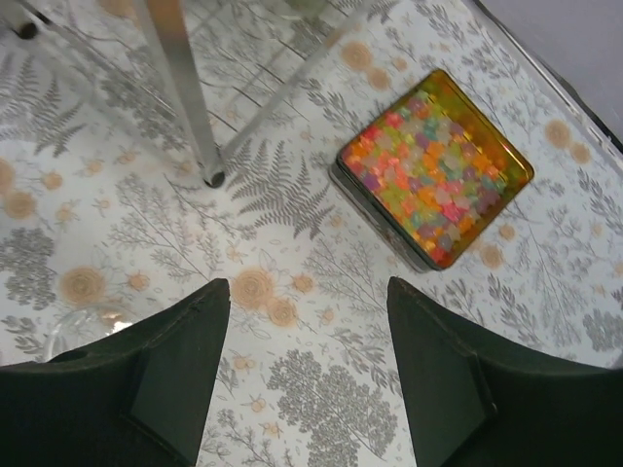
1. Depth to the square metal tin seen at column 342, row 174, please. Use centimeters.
41.1 centimeters
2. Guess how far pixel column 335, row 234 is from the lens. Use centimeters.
43.9 centimeters
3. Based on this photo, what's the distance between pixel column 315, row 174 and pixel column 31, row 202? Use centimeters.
30.2 centimeters
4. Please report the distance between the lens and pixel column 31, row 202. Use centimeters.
39.1 centimeters
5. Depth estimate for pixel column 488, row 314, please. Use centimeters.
45.5 centimeters
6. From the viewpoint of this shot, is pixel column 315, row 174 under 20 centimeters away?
Nope
